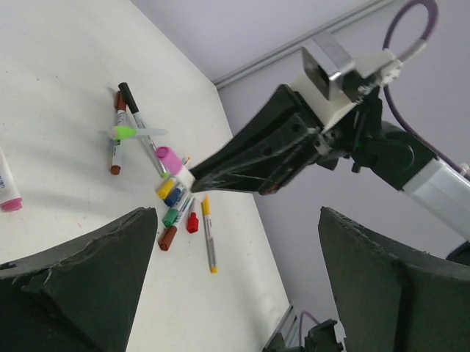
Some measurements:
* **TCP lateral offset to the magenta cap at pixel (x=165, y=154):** 5.2cm left
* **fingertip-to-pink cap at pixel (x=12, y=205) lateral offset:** 16.2cm left
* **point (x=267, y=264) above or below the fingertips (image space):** below
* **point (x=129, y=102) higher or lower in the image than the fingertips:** higher
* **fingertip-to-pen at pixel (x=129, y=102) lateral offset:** 14.5cm left
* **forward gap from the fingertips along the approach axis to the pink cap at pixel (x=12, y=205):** 3.3cm
